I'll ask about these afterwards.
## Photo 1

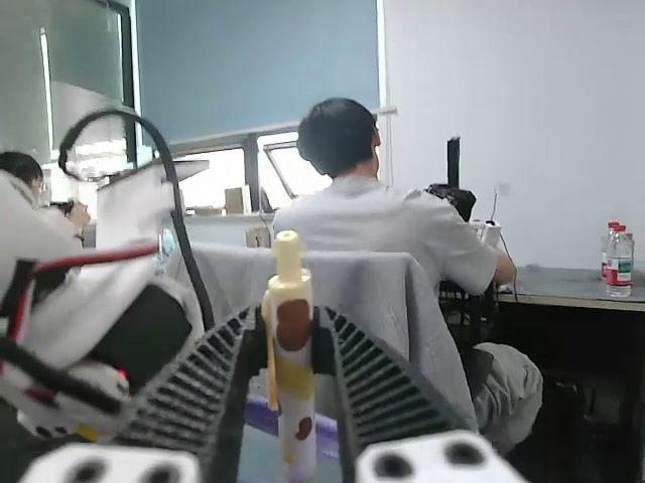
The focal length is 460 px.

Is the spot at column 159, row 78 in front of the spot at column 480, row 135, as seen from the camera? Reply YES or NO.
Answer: NO
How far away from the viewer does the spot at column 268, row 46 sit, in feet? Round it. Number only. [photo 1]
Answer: 8
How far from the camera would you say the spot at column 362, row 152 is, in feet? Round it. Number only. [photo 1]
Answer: 3
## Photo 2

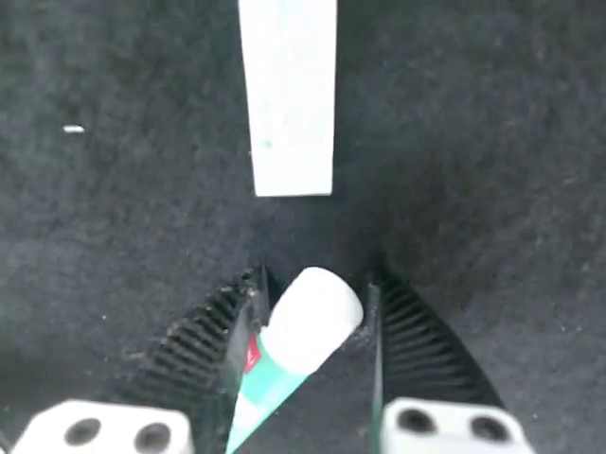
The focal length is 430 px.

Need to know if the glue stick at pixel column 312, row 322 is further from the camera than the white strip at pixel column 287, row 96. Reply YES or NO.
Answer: YES
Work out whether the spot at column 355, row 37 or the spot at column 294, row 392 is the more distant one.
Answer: spot at column 294, row 392
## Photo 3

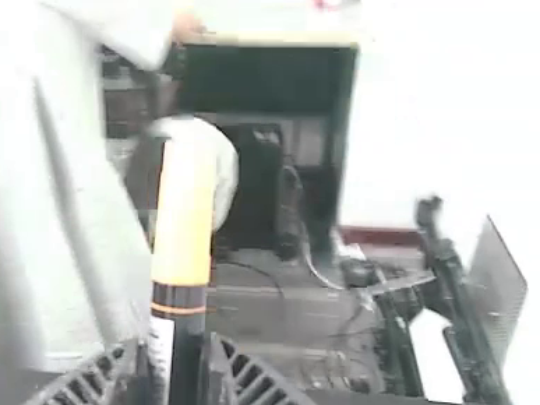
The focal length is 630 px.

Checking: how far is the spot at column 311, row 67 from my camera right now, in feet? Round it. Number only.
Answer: 5
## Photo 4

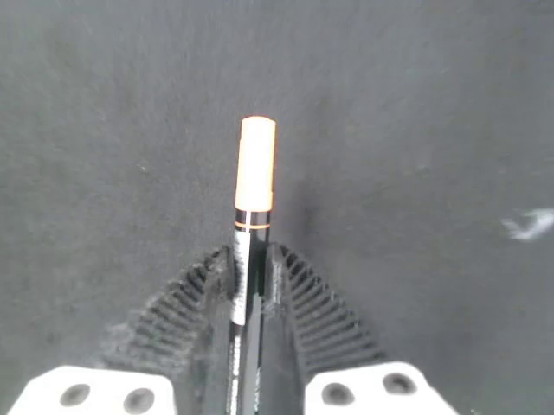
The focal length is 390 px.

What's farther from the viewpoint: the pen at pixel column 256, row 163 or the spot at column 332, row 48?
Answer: spot at column 332, row 48
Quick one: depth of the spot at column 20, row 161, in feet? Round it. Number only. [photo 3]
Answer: 2
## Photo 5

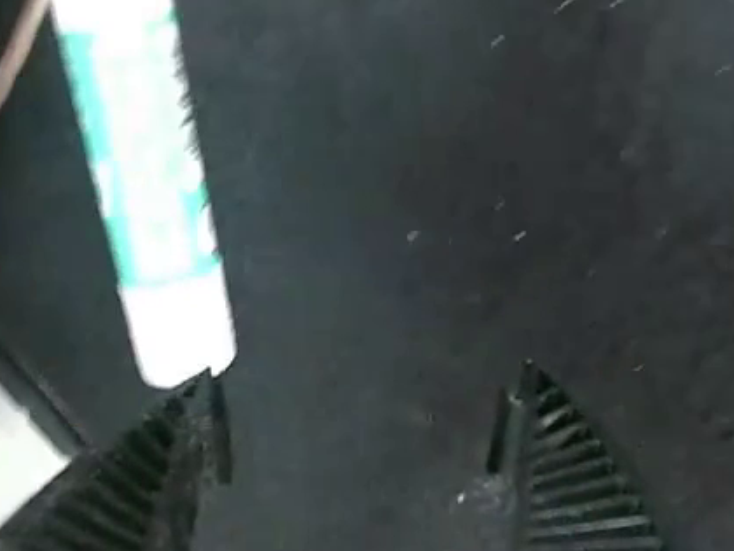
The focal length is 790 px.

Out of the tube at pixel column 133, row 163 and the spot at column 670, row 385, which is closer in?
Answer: tube at pixel column 133, row 163
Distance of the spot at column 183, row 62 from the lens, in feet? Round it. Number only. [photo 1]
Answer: 9
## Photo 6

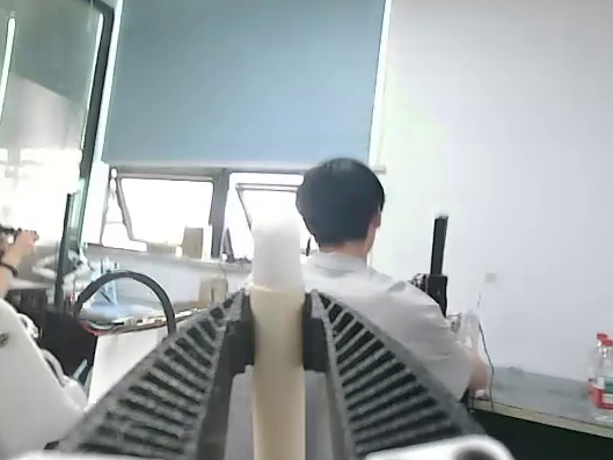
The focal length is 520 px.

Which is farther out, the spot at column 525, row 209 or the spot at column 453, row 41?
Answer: spot at column 453, row 41
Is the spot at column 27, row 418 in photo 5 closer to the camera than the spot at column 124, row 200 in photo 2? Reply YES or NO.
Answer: NO
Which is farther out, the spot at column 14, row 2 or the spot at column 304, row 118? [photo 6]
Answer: spot at column 14, row 2
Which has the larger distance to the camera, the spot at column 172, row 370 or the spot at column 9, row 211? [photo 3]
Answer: spot at column 9, row 211
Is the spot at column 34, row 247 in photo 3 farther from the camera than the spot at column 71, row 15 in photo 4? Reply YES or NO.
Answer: YES
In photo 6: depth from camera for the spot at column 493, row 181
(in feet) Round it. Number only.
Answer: 7
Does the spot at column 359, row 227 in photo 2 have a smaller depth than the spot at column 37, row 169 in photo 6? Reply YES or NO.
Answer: YES
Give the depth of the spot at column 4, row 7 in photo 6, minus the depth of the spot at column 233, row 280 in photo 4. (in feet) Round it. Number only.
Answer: 10
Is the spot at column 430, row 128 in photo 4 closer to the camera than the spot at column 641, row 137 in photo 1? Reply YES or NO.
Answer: YES
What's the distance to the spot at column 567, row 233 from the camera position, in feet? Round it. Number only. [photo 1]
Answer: 6
